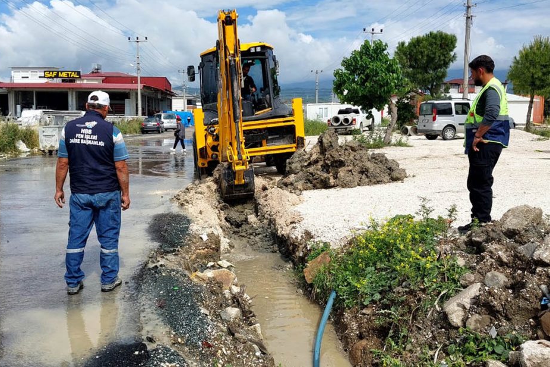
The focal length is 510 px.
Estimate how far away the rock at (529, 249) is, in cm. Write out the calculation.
Edges: (536, 241), (525, 257)
Actual size: about 15.6 cm
Apparent size = sqrt((536 - 525)^2 + (257 - 241)^2) = 19 px
Depth = focal length * actual size / apparent size = 510 * 15.6 / 19 = 418.7 cm
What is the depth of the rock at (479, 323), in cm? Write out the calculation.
Edges: (465, 322), (490, 322)
Actual size: about 18.6 cm
Apparent size = 490 - 465 = 25 px
Depth = focal length * actual size / apparent size = 510 * 18.6 / 25 = 379.4 cm
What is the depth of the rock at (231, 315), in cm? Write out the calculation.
Edges: (219, 313), (241, 313)
Actual size: about 19.4 cm
Apparent size = 241 - 219 = 22 px
Depth = focal length * actual size / apparent size = 510 * 19.4 / 22 = 449.7 cm
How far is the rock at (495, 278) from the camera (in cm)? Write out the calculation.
Edges: (483, 280), (508, 280)
Actual size: about 19.8 cm
Apparent size = 508 - 483 = 25 px
Depth = focal length * actual size / apparent size = 510 * 19.8 / 25 = 403.9 cm
